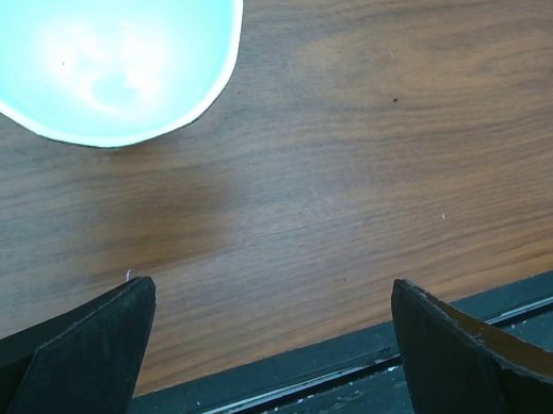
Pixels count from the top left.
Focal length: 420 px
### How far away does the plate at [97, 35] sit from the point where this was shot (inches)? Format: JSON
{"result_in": 8.4}

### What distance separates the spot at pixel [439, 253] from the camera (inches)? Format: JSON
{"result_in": 12.2}

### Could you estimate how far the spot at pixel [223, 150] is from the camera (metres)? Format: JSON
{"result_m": 0.247}

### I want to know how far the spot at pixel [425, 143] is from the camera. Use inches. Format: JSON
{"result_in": 11.5}

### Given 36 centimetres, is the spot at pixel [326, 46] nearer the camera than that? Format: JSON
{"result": true}

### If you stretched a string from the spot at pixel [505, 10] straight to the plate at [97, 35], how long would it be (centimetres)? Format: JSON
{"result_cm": 27.9}

